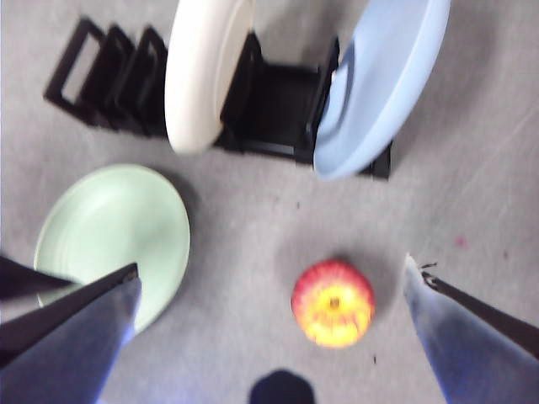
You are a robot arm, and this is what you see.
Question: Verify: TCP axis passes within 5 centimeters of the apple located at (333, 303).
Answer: No.

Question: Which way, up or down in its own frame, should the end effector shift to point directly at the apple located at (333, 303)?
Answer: down

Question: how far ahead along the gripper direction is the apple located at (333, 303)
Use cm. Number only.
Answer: 14.0

